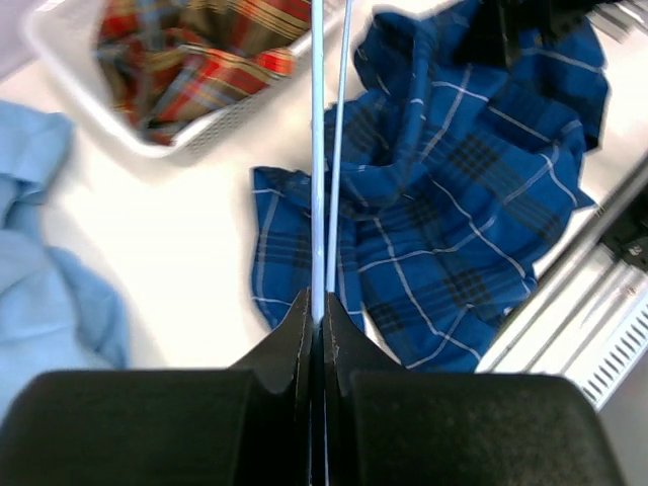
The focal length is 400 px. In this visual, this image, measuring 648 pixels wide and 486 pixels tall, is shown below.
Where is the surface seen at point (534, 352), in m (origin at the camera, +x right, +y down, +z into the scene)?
(0.243, 0.124, 0.457)

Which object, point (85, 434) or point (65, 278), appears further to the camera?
point (65, 278)

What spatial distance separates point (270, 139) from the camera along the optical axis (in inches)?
20.89

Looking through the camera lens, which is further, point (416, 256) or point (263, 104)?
point (263, 104)

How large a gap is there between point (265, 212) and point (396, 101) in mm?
187

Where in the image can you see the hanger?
(317, 152)

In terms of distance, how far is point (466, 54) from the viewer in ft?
1.265

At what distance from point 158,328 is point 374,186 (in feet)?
0.977

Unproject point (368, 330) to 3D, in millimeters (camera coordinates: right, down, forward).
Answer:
(49, 96, 454)

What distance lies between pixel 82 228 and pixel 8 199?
79 millimetres

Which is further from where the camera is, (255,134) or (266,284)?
(255,134)

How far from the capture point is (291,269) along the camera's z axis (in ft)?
1.467

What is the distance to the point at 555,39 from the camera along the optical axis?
1.134 feet

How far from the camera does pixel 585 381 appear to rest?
44.9 centimetres

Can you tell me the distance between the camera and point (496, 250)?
0.400m

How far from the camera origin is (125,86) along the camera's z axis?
0.436 meters

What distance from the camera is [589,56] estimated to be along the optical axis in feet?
1.490

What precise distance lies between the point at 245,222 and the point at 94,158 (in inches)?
8.80
